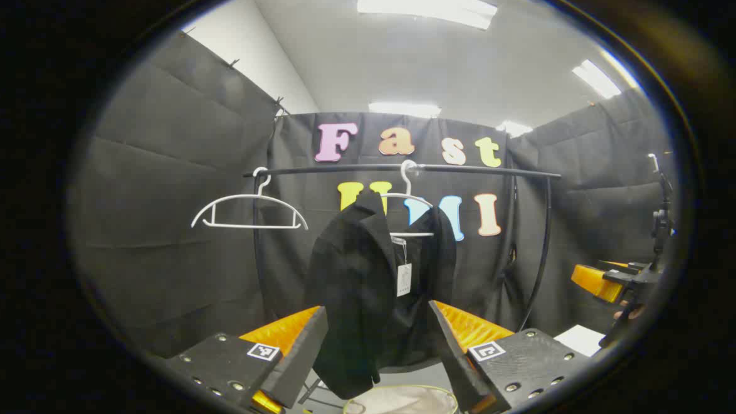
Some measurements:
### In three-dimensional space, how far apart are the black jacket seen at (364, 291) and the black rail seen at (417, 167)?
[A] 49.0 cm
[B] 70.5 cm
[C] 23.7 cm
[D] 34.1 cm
[D]

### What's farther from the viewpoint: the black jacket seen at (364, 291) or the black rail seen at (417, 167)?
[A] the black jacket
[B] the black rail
[B]

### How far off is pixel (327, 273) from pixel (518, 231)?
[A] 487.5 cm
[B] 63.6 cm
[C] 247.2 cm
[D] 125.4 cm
[D]

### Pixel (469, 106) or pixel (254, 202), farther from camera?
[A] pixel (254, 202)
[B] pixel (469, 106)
[B]

